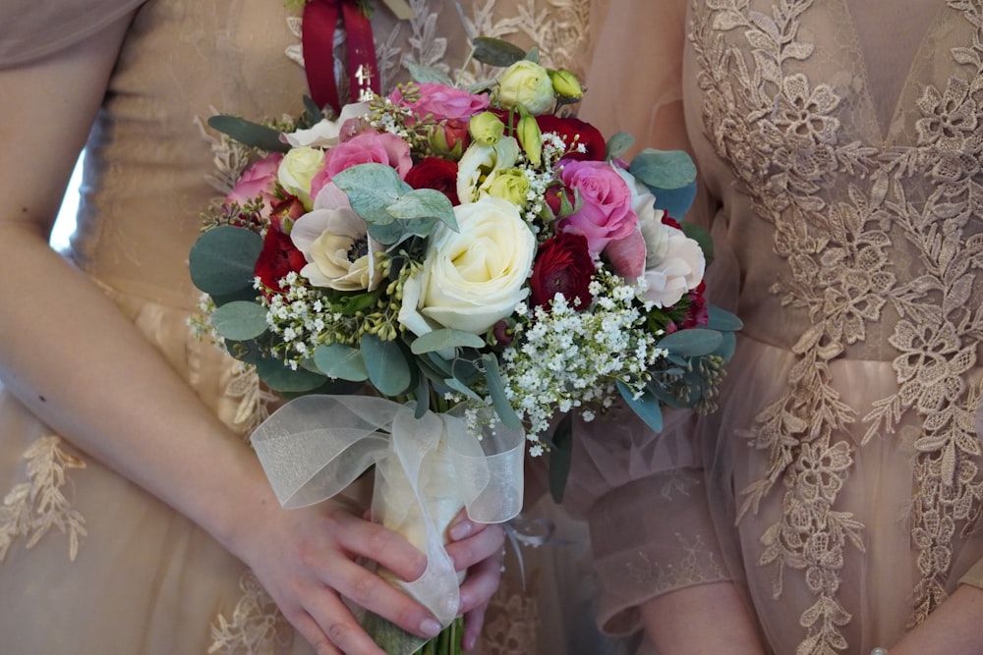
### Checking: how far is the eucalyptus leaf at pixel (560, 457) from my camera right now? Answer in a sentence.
Relative to the camera, the eucalyptus leaf at pixel (560, 457) sits at a depth of 77.1 centimetres.

